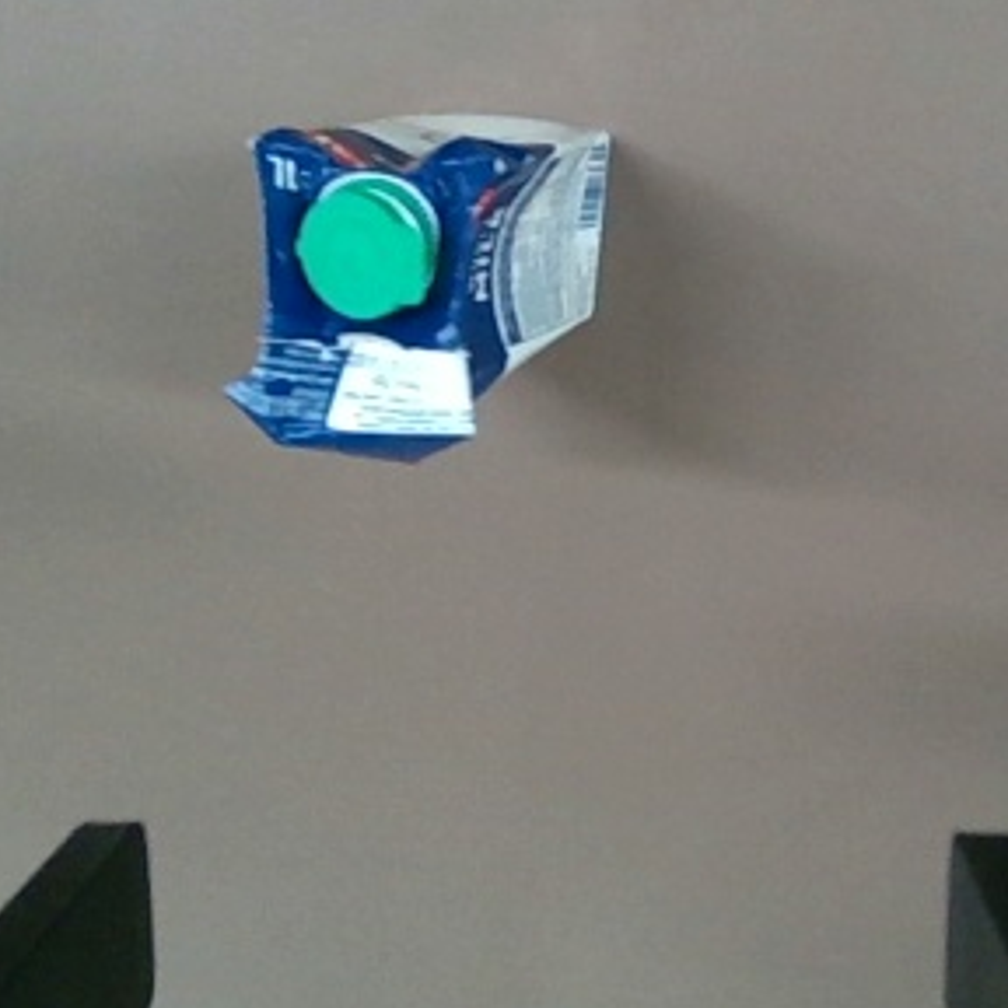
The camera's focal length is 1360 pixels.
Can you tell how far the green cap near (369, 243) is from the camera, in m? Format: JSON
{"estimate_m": 0.317}

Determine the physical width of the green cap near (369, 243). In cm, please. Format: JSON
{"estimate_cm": 3.3}

